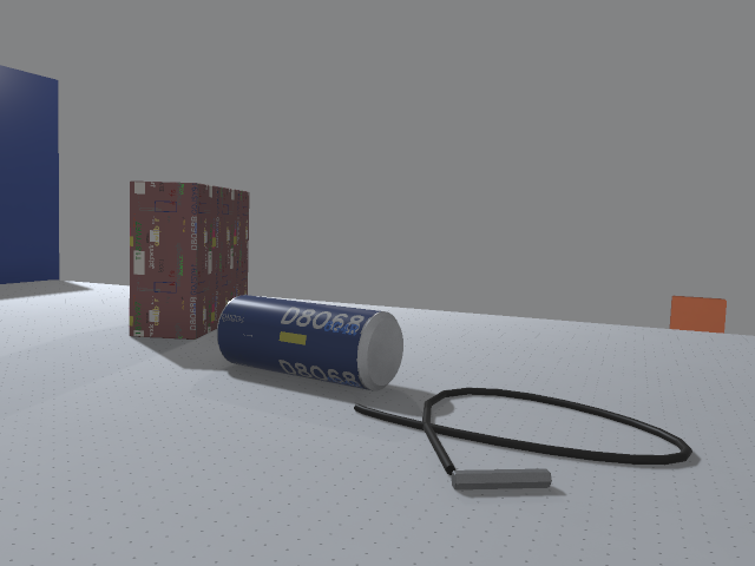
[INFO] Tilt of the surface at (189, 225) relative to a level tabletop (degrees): 90°
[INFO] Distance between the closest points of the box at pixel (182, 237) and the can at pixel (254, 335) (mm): 101 mm
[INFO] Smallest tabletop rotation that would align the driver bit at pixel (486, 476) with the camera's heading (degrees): 81°
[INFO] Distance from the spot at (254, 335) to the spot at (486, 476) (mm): 238 mm
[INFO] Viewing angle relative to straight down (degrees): 85°
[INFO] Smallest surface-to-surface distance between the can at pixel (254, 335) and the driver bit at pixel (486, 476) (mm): 150 mm
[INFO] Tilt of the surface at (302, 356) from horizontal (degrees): 76°
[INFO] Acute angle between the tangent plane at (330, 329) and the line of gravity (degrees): 33°
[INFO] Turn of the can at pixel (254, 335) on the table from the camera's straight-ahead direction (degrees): 57°
